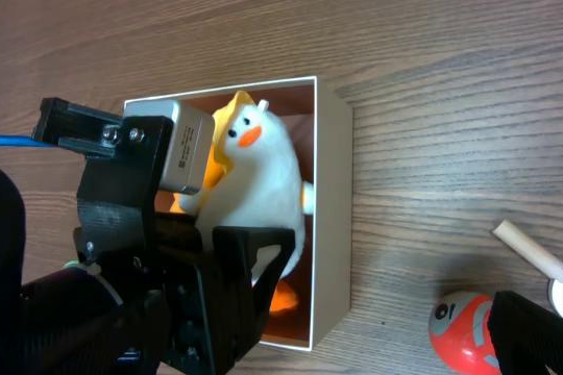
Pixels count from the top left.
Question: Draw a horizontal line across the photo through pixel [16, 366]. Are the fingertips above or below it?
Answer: above

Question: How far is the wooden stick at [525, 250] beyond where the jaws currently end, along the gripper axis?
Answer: 13.7 centimeters

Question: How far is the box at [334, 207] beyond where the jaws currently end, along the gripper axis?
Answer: 16.5 centimeters

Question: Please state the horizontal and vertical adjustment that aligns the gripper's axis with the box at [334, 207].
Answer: right 0.7 centimeters / down 5.6 centimeters

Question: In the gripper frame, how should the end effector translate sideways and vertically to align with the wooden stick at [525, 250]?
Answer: right 14.9 centimeters / down 7.7 centimeters

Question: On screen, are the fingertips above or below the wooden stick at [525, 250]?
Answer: below

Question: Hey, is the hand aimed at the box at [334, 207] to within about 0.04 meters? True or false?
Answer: false

